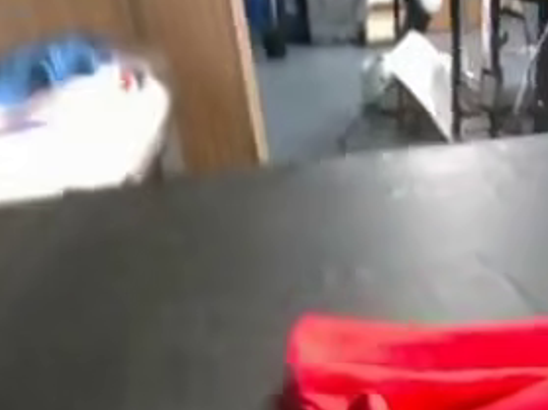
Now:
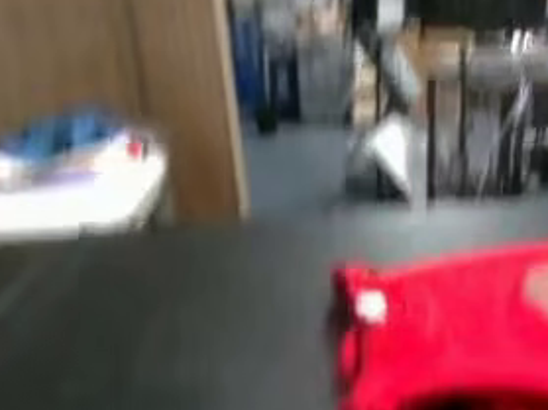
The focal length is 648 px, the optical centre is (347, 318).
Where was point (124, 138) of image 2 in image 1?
[114, 70]
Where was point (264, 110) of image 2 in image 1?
[271, 31]
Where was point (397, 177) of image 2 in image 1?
[420, 99]
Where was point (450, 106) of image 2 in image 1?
[477, 13]
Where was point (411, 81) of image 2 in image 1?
out of view
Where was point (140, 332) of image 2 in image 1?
[137, 351]
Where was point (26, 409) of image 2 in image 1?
out of view
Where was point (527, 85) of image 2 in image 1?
out of view
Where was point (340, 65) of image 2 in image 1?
out of view
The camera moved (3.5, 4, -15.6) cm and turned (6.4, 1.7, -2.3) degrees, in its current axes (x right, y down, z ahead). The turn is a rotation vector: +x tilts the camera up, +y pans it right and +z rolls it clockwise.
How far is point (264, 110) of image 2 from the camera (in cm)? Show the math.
In image 1: (271, 31)
Lens distortion: small
Without the rotation = (271, 31) rotated by (-6.4, -1.7, 2.3) degrees = (265, 110)
Shift in x = 265 - 264 = 1 px, too small to triangulate
Estimated depth ≈ 611.7 cm
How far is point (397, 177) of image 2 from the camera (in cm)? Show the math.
In image 1: (420, 99)
Lens distortion: small
Without the rotation = (420, 99) rotated by (-6.4, -1.7, 2.3) degrees = (406, 180)
Shift in x = 406 - 397 = 9 px, too small to triangulate
Estimated depth ≈ 328.6 cm
